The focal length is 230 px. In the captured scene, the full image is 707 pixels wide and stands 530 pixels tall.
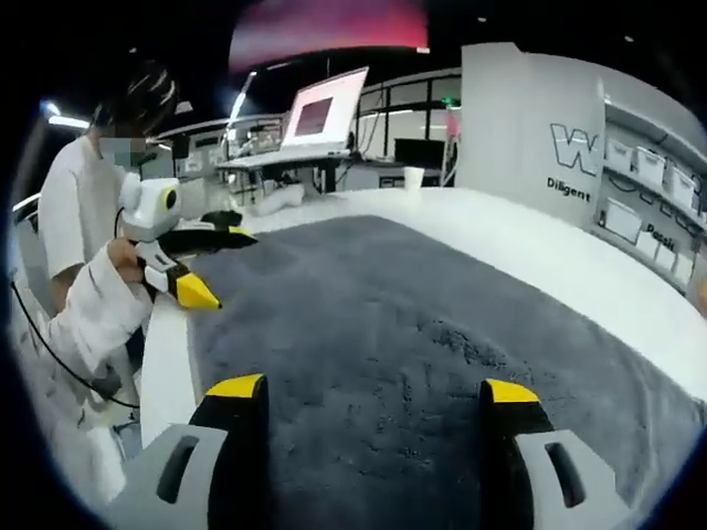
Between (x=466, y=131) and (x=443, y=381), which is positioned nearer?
(x=443, y=381)

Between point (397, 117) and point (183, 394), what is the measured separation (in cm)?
485.6

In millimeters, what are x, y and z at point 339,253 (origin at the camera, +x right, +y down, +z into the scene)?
(-33, -27, 285)

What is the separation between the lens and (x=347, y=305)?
0.20m

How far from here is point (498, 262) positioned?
0.29 m

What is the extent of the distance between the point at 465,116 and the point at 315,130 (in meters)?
2.61

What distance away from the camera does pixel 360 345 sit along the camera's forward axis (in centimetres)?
15.7

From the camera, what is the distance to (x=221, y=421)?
0.208 feet

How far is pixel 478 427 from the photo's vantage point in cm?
9.8

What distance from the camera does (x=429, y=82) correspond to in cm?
290.9

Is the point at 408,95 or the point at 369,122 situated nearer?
the point at 408,95

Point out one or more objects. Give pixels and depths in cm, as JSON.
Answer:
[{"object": "monitor", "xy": [320, 114], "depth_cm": 54.0}]

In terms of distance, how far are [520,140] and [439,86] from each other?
1.98m

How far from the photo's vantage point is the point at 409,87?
3248 millimetres

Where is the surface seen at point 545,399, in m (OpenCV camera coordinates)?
(0.119, 0.083, 0.105)

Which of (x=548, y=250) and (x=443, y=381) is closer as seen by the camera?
(x=443, y=381)

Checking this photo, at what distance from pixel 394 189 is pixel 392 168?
1.74 m

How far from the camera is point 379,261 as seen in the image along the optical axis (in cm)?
27.1
